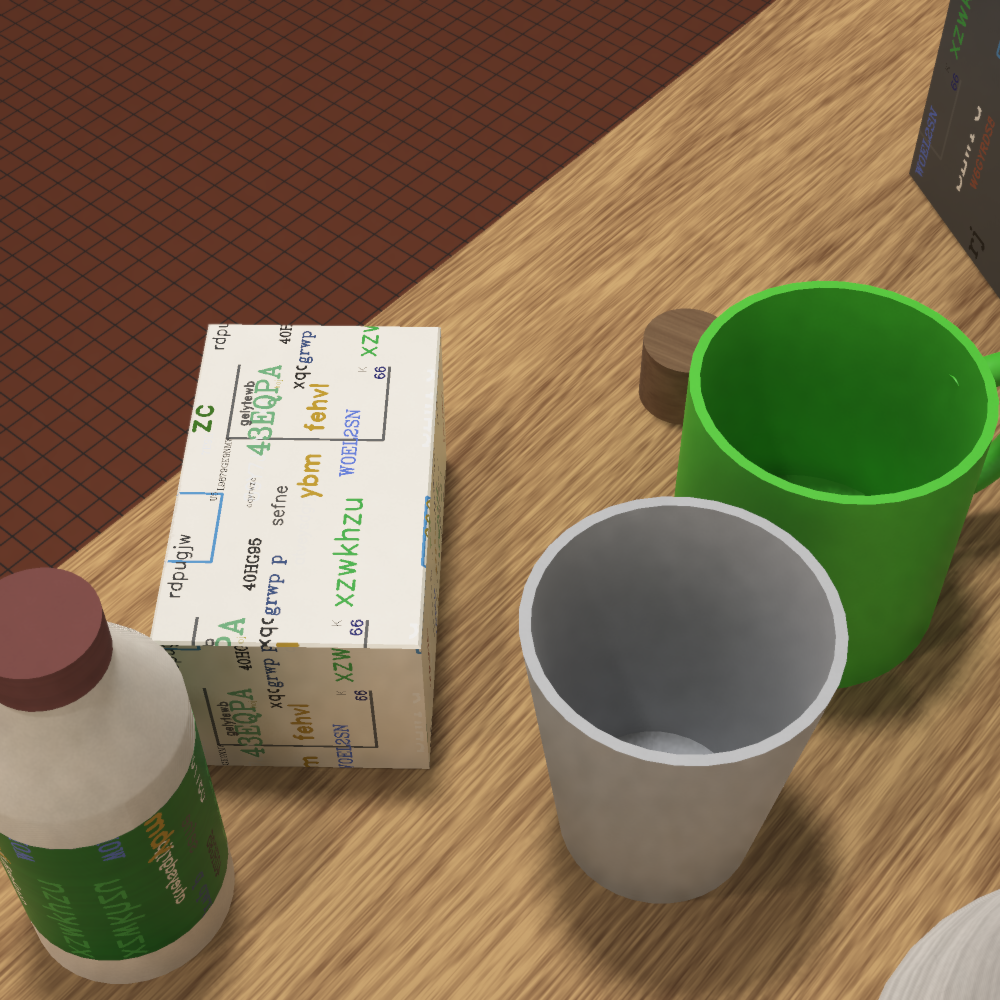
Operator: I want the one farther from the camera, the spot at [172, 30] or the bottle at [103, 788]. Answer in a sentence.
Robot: Depth comparison of the spot at [172, 30] and the bottle at [103, 788]: the farther is the spot at [172, 30].
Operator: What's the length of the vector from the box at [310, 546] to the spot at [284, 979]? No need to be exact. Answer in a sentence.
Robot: As the crow flies, the box at [310, 546] to the spot at [284, 979] is 117 mm.
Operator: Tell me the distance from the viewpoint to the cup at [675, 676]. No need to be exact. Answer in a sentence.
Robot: The distance between the lens and the cup at [675, 676] is 475 mm.
